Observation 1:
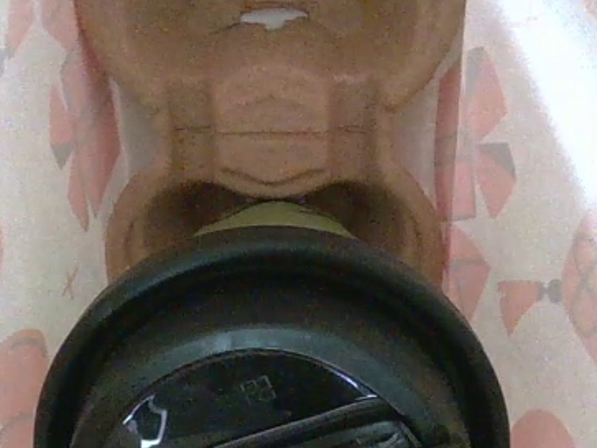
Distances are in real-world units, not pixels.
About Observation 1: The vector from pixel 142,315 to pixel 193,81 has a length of 9.5 centimeters.
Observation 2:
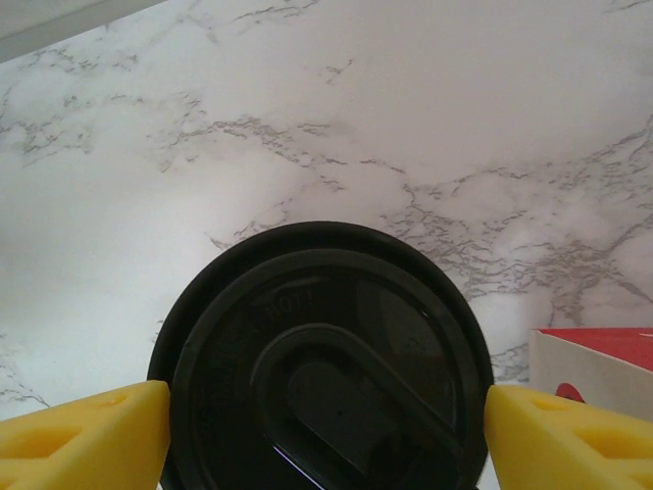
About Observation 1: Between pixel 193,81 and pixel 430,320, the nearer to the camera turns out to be pixel 430,320.
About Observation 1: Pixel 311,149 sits 18.9 centimeters from the camera.
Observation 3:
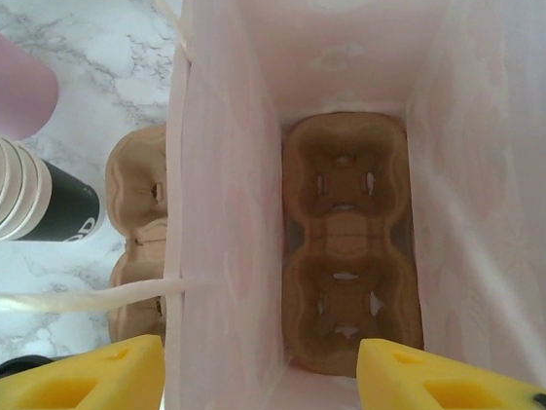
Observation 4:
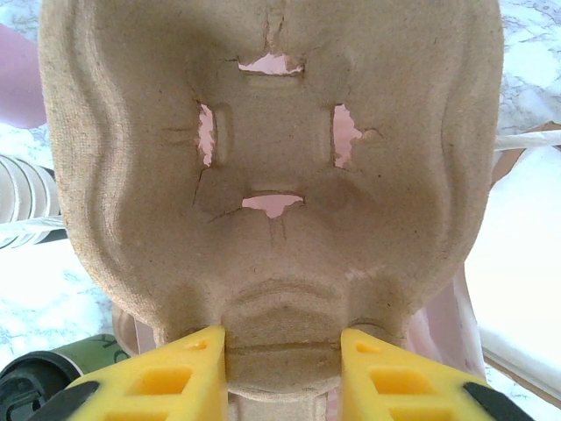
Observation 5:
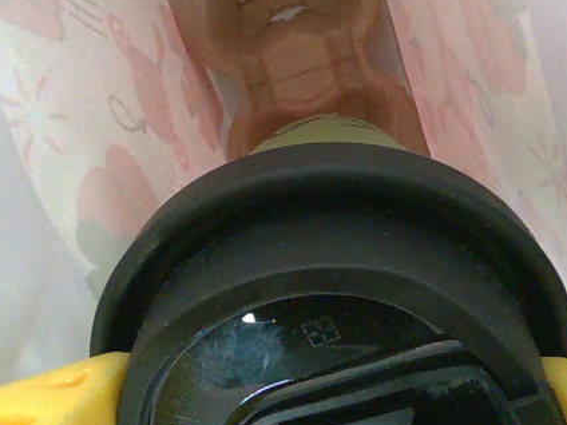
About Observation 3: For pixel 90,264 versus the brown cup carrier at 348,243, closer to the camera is the brown cup carrier at 348,243.
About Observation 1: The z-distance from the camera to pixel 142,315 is 10.8 centimeters.
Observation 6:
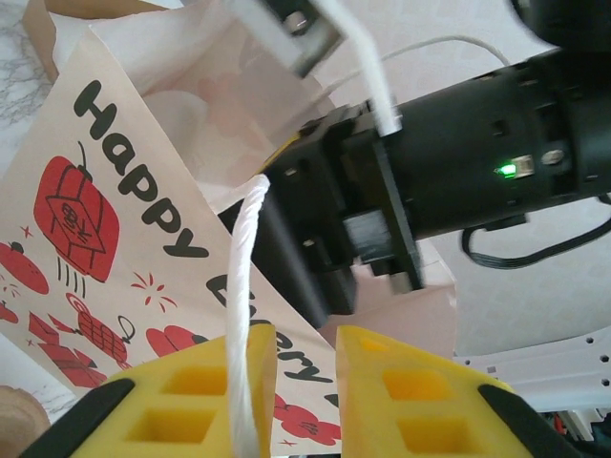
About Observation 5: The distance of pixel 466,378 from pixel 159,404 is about 4.5 centimeters.
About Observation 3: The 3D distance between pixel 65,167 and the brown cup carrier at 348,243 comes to 33.1 centimeters.
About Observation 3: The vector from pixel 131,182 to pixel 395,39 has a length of 25.5 centimeters.
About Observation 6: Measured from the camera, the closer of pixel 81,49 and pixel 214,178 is pixel 81,49.
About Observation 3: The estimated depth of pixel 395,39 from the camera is 23.2 centimeters.
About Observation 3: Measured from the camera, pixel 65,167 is 43.0 centimeters away.
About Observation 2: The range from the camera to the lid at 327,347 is 9.0 centimeters.
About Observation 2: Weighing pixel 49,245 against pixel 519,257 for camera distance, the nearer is pixel 519,257.
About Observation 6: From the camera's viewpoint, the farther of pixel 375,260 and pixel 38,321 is pixel 38,321.
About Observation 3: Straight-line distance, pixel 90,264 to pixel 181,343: 34.0 centimeters.
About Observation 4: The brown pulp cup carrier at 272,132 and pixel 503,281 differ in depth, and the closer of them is the brown pulp cup carrier at 272,132.
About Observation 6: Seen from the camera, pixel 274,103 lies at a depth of 22.2 centimeters.
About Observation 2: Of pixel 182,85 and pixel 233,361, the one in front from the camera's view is pixel 233,361.
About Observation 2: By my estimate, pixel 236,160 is 19.2 centimeters from the camera.
